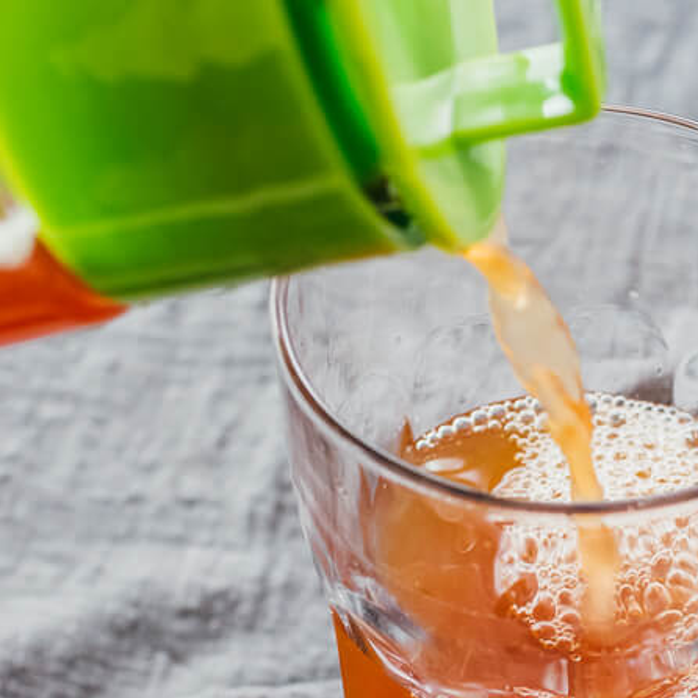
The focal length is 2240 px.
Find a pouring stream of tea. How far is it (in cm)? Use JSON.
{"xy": [556, 395], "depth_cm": 34.3}
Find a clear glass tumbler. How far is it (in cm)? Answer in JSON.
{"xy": [479, 584], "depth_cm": 33.7}
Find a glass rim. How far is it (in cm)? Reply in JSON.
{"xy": [628, 504], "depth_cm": 29.4}
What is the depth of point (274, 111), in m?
0.264
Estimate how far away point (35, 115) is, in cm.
27.0
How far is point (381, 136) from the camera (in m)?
0.267
